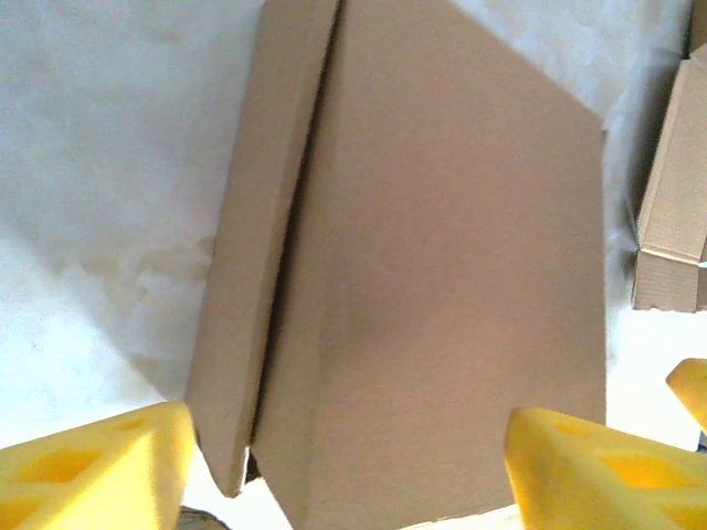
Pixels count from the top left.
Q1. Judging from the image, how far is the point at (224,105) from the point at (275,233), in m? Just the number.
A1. 0.06

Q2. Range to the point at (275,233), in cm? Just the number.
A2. 12

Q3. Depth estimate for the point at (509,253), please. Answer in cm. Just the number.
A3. 15

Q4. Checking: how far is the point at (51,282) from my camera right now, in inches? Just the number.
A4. 5

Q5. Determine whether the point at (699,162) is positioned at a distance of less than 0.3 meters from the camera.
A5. No.

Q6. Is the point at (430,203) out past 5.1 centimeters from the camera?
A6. Yes.

